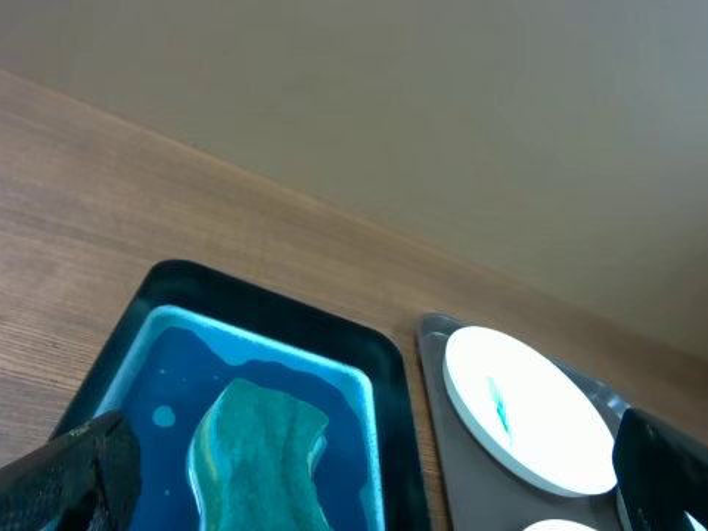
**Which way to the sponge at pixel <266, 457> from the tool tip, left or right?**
left

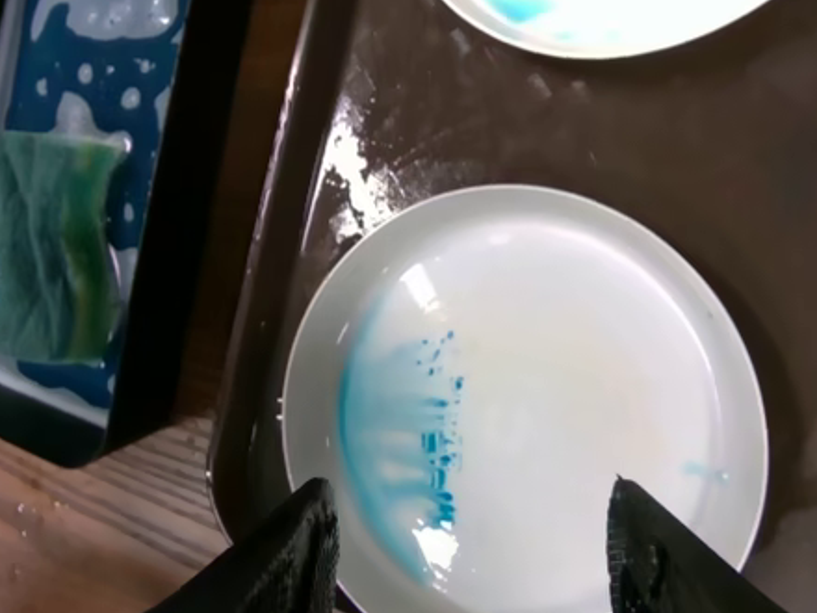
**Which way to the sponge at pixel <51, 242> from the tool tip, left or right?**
left

